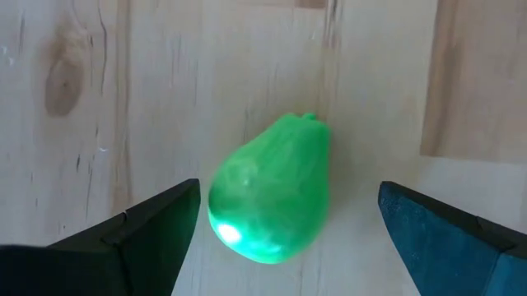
Query: width of the green pear @ column 272, row 197? In cm, please.
Result: 4.3 cm
Query: What's the distance to the green pear @ column 272, row 197 from the camera position? In cm, please.
Result: 8.9 cm
